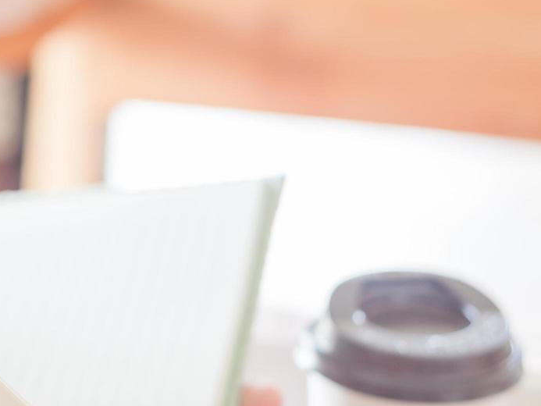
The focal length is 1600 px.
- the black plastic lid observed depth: 0.611 m
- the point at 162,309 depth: 0.655 m
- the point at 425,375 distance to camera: 0.601 m
